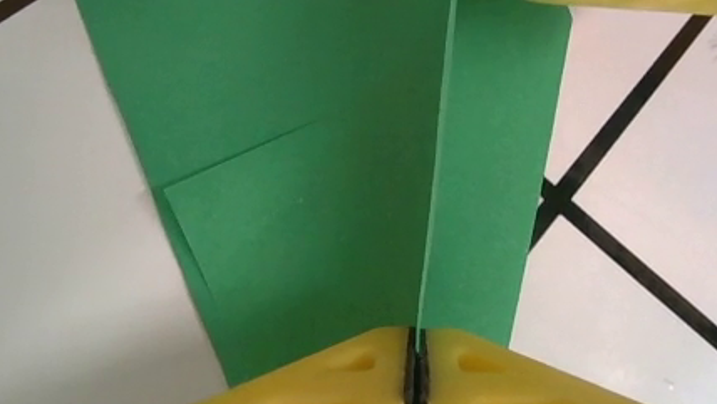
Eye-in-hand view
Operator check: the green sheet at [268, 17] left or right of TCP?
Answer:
Left.
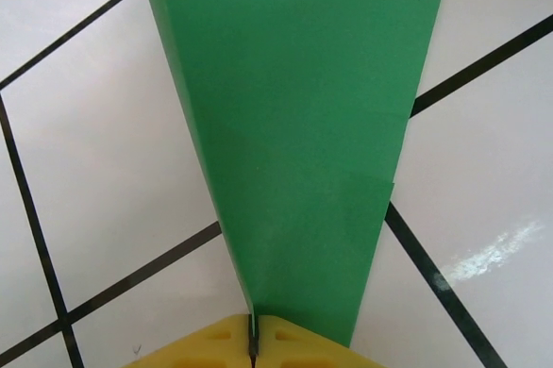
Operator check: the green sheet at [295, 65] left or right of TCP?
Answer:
Right.
